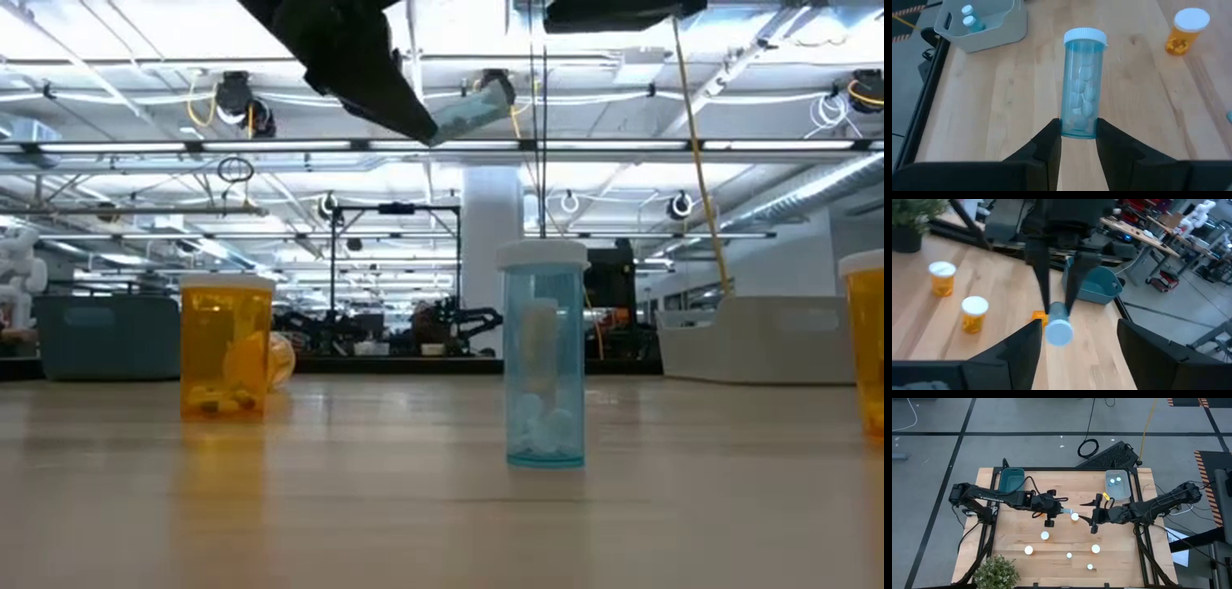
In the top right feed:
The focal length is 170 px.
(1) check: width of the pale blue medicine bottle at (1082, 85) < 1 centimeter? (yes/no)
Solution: No
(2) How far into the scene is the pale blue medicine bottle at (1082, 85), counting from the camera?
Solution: Roughly 97 millimeters
